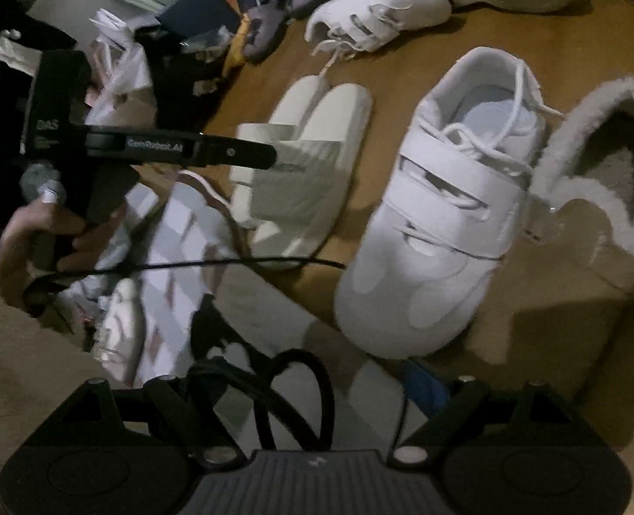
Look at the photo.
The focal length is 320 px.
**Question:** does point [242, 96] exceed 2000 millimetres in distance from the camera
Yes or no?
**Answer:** No.

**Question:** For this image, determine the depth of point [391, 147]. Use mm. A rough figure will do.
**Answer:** 349 millimetres.

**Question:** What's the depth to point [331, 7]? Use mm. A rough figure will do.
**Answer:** 388 millimetres.

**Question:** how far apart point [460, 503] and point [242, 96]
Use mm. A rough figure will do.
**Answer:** 817 millimetres.

